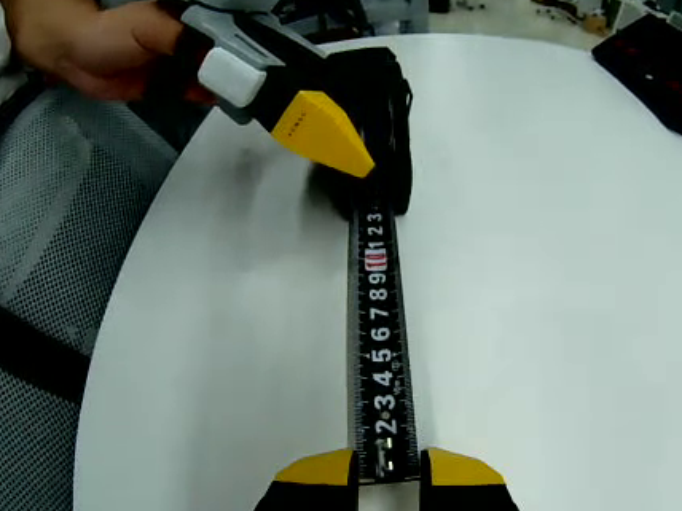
Input: In the real world, how wide is the tape measure near (383, 435)? No need to be exact.
Output: roughly 21 mm
Input: What's the z-distance of the tape measure near (383, 435) from the camera? No need to be exact.
Output: It's roughly 111 mm from the lens.
